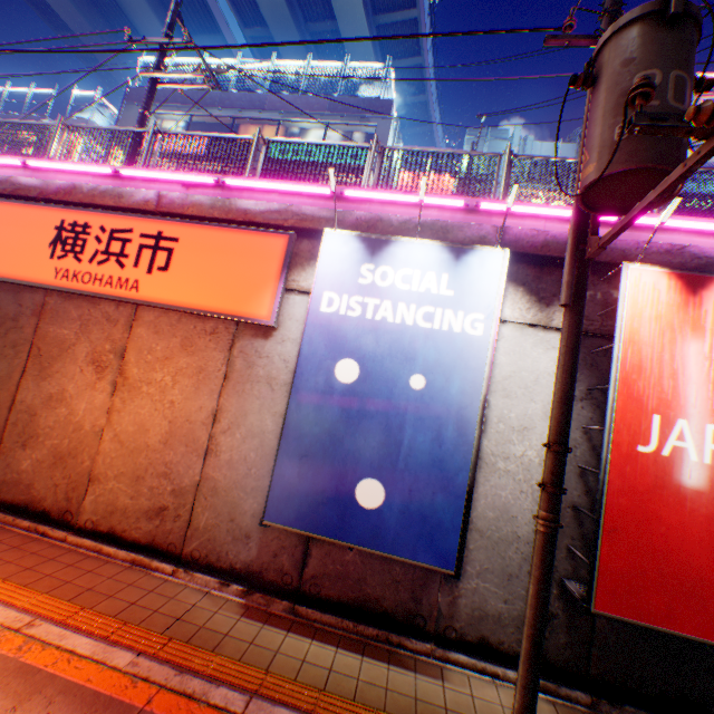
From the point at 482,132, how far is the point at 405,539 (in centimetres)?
2128

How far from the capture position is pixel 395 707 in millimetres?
3941

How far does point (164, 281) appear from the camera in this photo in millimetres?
6371

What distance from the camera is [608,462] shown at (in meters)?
4.43

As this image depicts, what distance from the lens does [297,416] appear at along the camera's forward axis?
5.11m

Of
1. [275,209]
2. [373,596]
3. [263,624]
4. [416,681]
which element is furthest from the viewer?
[275,209]

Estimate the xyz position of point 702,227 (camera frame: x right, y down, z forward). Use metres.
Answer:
(5.23, -1.97, 5.41)

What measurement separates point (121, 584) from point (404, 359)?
5187 mm

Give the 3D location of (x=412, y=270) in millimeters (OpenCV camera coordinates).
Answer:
(799, -1252, 5168)

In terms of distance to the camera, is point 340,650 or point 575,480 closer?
point 340,650

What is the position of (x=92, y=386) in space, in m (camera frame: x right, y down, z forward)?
(-4.78, 0.53, 6.45)

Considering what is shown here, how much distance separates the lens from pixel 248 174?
7328 mm

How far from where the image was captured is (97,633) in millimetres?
4152

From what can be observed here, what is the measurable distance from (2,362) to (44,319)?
1144mm

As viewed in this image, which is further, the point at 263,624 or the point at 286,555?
the point at 286,555

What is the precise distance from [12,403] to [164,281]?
12.2ft

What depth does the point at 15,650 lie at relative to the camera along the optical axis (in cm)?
373

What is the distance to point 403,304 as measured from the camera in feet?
16.8

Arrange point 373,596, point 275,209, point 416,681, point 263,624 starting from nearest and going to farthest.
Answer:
point 416,681 → point 263,624 → point 373,596 → point 275,209

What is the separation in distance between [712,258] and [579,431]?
3.04 meters

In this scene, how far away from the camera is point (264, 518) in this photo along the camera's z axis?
16.3 ft

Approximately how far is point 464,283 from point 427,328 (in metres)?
0.82

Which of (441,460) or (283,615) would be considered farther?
(283,615)
